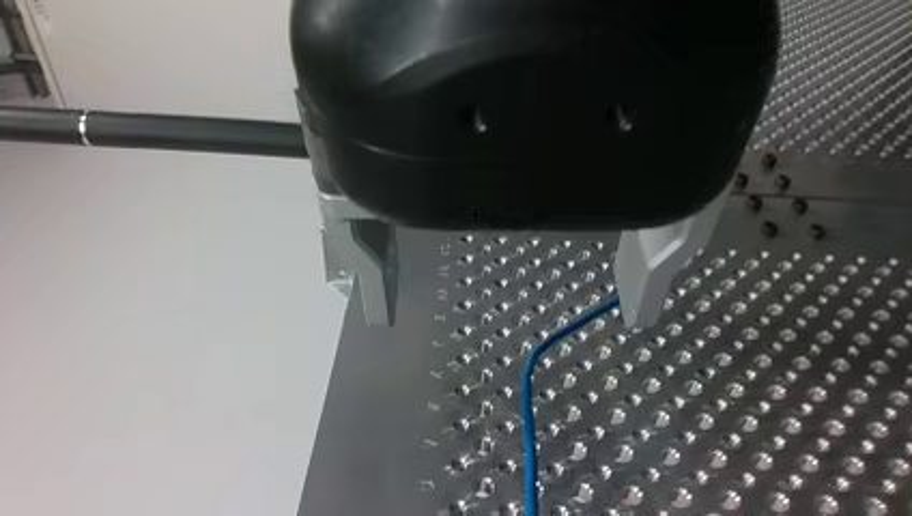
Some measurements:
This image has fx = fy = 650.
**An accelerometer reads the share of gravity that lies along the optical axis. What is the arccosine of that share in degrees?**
53 deg

